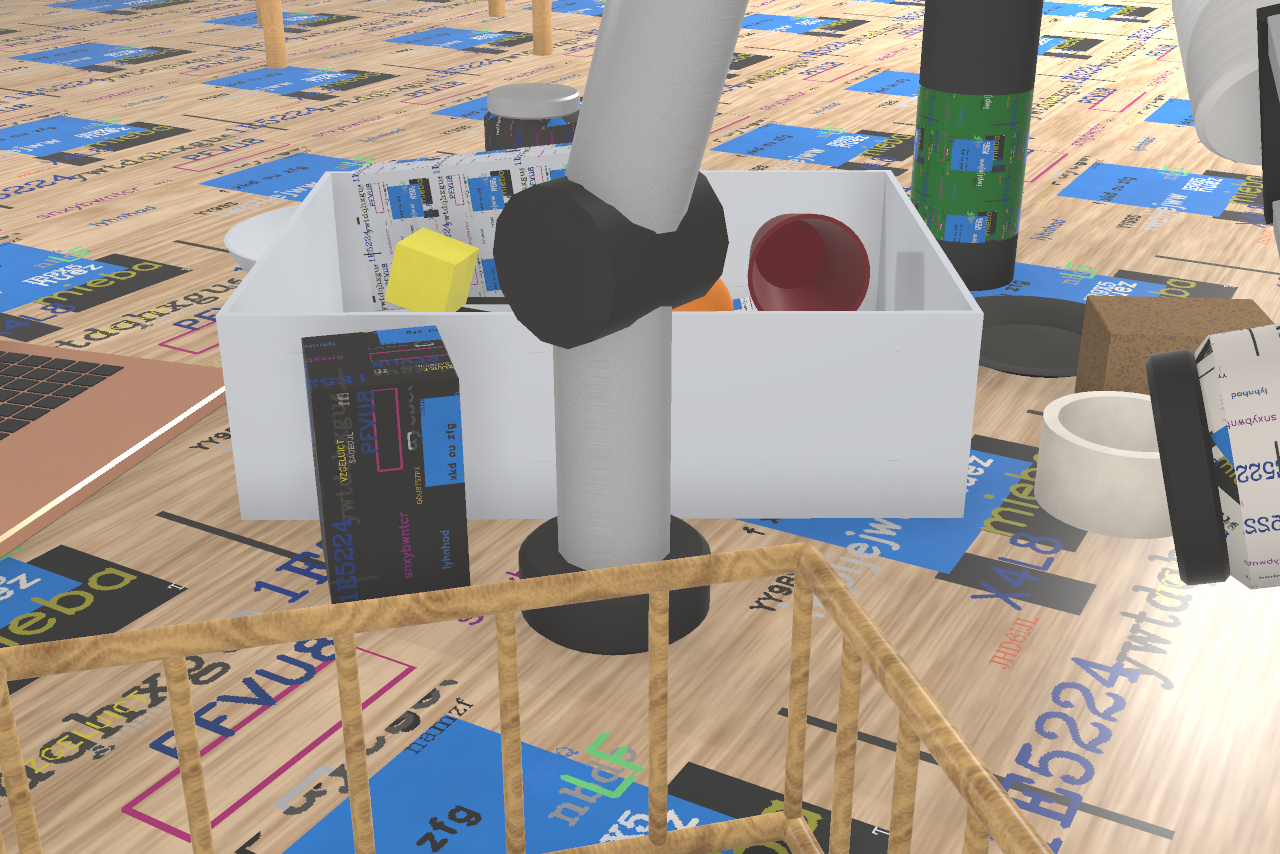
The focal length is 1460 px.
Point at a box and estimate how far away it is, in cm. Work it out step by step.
Location: (387, 462)
Edges: (315, 470), (462, 455)
Size in pixels = √((462 - 315)² + (470 - 455)²) = 148 px
Real size ≈ 6.9 cm
Distance = focal length × real size / size in pixels = 1460 × 6.9 / 148 = 68.1 cm
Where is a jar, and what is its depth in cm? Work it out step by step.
Location: (1222, 454)
Edges: (1212, 334), (1212, 582)
Size in pixels = 582 - 334 = 248 px
Real size ≈ 7.7 cm
Distance = focal length × real size / size in pixels = 1460 × 7.7 / 248 = 45.3 cm
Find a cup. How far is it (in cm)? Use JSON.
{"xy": [807, 265], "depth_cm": 99.4}
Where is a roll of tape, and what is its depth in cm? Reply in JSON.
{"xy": [1101, 473], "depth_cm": 78.1}
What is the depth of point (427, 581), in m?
0.724
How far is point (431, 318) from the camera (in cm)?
76.3
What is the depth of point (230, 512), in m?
0.819
